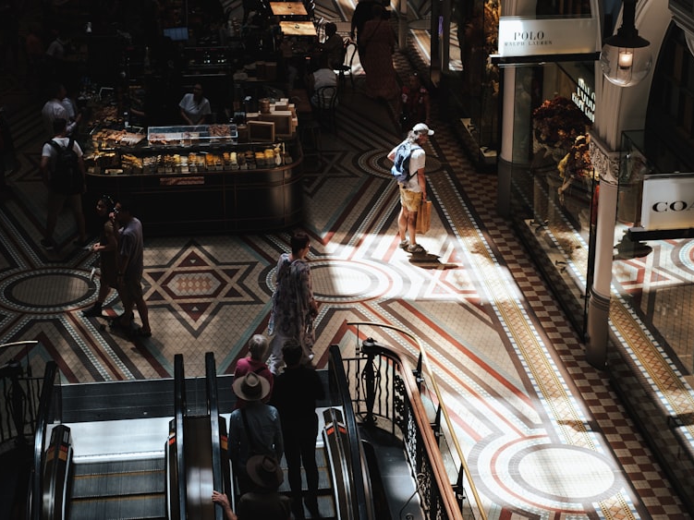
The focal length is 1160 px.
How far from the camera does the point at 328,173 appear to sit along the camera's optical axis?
15.3 m

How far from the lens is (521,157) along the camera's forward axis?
13.2 metres

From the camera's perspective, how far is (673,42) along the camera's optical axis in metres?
9.00

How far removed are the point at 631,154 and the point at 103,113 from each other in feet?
26.8

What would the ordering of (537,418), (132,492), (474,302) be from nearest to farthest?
(132,492)
(537,418)
(474,302)

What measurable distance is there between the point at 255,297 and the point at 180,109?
11.8 ft

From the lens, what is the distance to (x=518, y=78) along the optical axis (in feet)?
42.4

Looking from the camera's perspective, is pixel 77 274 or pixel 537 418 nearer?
pixel 537 418

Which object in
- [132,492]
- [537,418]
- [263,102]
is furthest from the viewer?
[263,102]

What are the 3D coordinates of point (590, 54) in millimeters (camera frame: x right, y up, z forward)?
(2141, 1809, 10113)

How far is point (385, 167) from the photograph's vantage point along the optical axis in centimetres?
1542

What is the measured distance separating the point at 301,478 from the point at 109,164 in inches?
238

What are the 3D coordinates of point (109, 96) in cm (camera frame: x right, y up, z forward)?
(-315, 217, 1539)

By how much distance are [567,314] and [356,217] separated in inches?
133

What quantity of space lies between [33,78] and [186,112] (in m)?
5.91

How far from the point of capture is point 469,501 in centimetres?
867

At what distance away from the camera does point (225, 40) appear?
1753cm

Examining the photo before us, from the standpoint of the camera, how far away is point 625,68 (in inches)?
273

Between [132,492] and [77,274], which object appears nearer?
[132,492]

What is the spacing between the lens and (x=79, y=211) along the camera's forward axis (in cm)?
1271

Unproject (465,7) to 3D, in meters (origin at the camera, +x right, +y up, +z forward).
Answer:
(1.65, 3.52, 16.10)

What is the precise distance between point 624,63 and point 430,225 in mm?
6635
